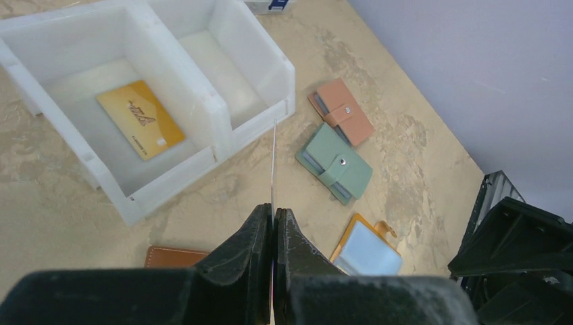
Input: Hey, can you tell me if the orange-yellow credit card is wider than 5 inches?
Output: no
Input: Should the orange-yellow credit card go down or up in the frame in order to reach the white plastic two-compartment tray at column 194, row 45?
Output: up
